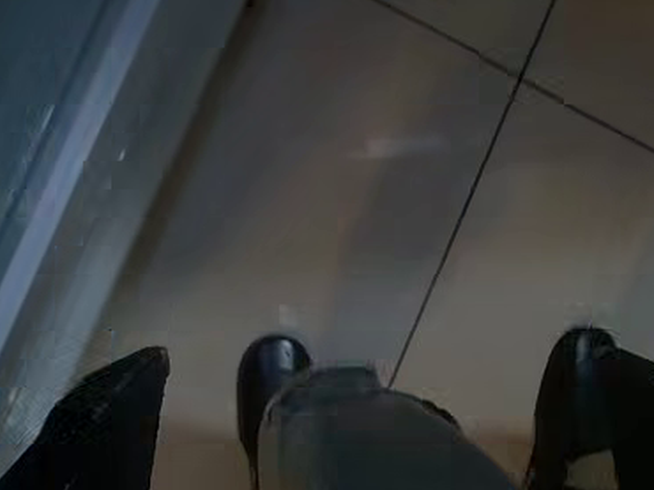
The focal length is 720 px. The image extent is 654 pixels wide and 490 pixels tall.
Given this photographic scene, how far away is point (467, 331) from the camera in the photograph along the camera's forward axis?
0.64m

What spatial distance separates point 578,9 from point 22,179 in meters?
0.56

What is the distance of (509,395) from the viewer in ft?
2.11

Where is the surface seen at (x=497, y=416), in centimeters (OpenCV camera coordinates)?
(15.7, 15.7, 64.4)

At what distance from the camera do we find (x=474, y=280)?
646mm

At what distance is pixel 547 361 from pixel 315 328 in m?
0.22

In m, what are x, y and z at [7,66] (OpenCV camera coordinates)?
(-0.131, -0.073, 0.300)

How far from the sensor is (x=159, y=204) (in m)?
0.59

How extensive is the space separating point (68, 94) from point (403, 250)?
0.39 meters

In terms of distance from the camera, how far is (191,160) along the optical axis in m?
0.60

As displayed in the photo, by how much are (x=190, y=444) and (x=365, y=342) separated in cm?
17.5

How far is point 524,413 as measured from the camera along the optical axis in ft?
2.15

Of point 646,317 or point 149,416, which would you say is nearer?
point 149,416

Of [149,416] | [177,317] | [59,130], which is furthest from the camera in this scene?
[177,317]

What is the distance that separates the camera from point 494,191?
2.160 feet

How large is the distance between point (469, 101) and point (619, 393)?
1.897 feet

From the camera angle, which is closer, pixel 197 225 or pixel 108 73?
pixel 108 73

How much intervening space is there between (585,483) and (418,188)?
12.14 inches

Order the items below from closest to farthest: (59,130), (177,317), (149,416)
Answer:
1. (149,416)
2. (59,130)
3. (177,317)

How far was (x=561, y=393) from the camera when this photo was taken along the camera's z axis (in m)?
0.65

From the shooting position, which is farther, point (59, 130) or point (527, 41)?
point (527, 41)

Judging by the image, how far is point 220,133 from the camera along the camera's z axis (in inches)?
23.97

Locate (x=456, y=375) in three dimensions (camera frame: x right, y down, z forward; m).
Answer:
(0.117, 0.118, 0.635)
